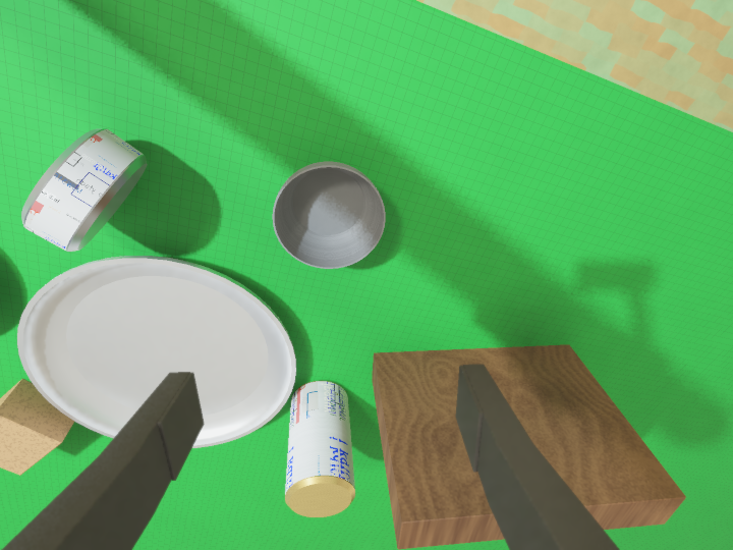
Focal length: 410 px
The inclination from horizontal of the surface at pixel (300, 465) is 90 deg.
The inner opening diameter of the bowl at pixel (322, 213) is 8.4 cm.
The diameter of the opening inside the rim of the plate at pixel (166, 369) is 24.4 cm.
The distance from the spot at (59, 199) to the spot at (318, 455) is 29.1 cm.
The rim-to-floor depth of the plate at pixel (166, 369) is 2.0 cm.
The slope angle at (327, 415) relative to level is 90 deg.
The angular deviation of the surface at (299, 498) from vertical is 90 deg.
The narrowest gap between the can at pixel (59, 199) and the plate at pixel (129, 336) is 2.7 cm.
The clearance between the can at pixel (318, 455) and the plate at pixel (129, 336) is 1.1 cm.
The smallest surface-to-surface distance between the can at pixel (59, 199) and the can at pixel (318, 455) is 25.3 cm.
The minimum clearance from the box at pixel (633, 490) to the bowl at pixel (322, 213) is 14.2 cm.
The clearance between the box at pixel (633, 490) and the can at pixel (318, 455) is 3.4 cm.
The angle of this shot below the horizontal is 57 deg.
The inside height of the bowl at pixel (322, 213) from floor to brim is 3.5 cm.
